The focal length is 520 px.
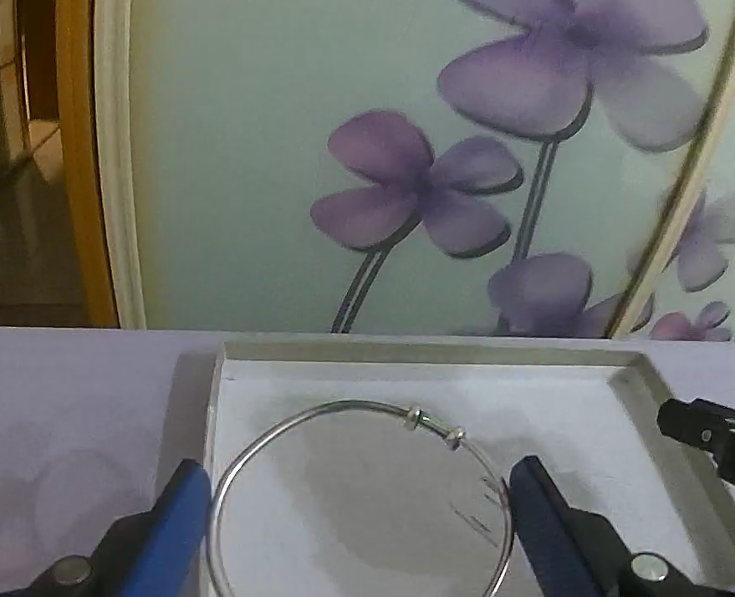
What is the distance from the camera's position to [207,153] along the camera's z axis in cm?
58.1

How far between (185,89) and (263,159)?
0.428ft

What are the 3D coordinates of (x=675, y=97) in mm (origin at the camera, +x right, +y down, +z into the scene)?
(442, -300, 607)

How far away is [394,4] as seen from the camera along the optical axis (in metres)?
0.504

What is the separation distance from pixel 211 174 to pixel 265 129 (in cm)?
8.8

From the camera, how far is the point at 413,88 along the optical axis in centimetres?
57.1

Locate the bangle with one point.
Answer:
(360,538)

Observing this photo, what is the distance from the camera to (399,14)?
0.512m

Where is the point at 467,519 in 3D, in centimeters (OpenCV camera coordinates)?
(5.3, 11.4, 24.5)

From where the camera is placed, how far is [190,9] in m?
0.470

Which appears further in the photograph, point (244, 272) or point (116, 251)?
point (244, 272)

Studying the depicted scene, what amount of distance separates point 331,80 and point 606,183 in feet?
1.379

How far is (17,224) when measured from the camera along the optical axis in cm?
176.0

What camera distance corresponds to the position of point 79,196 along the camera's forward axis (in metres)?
0.547

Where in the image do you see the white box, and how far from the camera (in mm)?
(682, 463), 283 mm

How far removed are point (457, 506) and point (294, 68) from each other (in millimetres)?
483

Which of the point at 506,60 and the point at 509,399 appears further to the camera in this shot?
the point at 506,60

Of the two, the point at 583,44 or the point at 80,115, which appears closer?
the point at 80,115

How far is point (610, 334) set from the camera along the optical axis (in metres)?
0.883
